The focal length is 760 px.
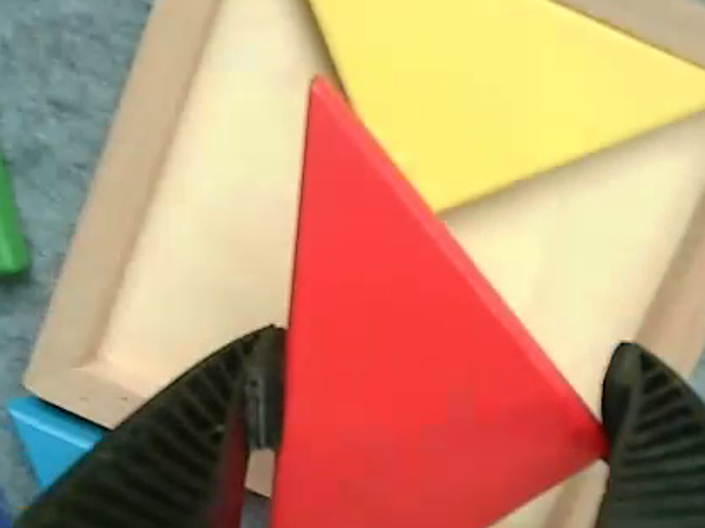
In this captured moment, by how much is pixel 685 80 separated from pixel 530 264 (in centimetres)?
4.5

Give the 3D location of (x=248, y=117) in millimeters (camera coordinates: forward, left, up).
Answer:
(151, 21, 29)

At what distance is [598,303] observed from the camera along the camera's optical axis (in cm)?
15.5

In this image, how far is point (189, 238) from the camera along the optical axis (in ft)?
0.514

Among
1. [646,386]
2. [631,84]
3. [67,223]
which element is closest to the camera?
[646,386]

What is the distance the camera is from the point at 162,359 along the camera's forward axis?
0.532 ft

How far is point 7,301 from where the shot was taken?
16.4 centimetres

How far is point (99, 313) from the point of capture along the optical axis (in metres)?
0.154

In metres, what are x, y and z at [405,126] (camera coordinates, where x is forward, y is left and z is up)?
(0.142, -0.010, 0.026)

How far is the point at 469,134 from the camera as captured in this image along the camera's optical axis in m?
0.142

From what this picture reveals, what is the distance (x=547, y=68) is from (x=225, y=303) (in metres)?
0.079

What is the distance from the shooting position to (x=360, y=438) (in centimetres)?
11.6

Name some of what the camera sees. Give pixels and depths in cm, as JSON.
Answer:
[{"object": "large red triangle", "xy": [396, 413], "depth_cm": 11.3}, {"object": "large yellow triangle", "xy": [476, 73], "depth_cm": 13.9}, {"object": "square wooden tray", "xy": [160, 141], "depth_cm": 14.6}]

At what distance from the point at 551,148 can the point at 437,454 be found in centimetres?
6.1

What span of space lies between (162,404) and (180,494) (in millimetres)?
16

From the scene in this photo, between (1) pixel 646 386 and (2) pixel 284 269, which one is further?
(2) pixel 284 269

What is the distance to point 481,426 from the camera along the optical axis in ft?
0.368
